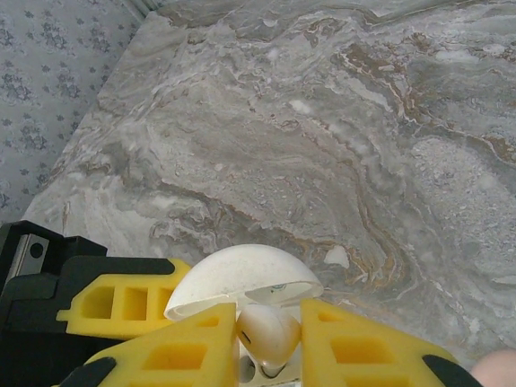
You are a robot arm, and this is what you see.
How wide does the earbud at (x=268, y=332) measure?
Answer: 16 millimeters
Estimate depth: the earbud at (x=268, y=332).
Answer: 83 millimeters
